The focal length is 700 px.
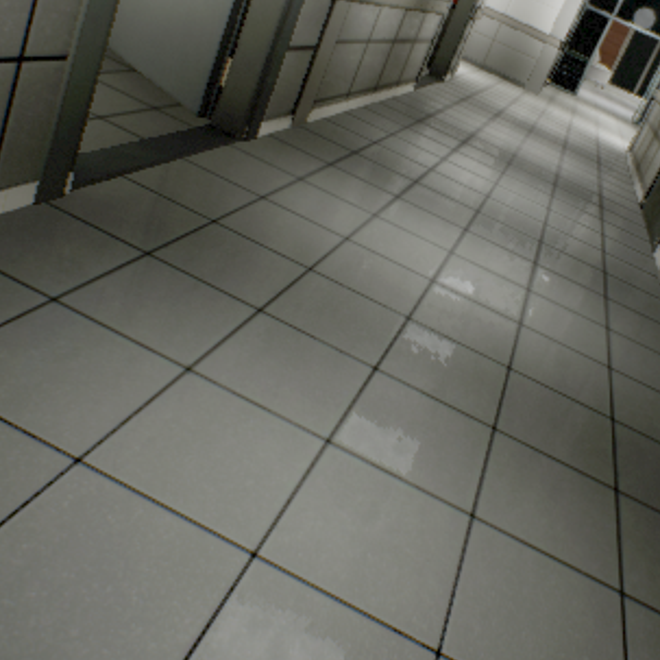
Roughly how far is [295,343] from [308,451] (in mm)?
563

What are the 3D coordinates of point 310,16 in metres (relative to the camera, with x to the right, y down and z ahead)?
(-0.13, -2.03, 4.31)

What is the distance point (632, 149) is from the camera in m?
9.74

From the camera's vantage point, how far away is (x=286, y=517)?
2015mm

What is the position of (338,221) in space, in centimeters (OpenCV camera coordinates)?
(6, -61, 382)

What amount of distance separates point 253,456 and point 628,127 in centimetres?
1439

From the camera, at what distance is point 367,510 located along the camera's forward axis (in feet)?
6.96

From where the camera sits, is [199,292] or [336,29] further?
[336,29]

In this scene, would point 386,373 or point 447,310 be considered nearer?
point 386,373

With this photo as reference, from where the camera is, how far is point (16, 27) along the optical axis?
2.34 m

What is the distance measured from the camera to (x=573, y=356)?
3.41 m

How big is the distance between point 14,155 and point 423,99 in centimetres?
596

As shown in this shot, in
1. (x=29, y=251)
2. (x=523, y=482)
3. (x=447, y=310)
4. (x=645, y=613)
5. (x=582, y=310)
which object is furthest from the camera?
(x=582, y=310)

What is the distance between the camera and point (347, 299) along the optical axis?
3.12 meters

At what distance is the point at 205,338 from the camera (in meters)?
2.55

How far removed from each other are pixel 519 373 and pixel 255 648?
176 cm

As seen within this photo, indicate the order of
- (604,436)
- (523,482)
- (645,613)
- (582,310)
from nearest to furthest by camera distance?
(645,613), (523,482), (604,436), (582,310)

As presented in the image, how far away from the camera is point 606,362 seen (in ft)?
11.4

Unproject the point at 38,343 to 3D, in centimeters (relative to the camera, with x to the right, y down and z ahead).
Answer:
(-83, 1, 227)

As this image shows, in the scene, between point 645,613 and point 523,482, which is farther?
point 523,482

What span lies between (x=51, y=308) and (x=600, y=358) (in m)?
2.50

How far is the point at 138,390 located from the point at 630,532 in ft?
5.48

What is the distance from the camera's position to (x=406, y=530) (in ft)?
6.91
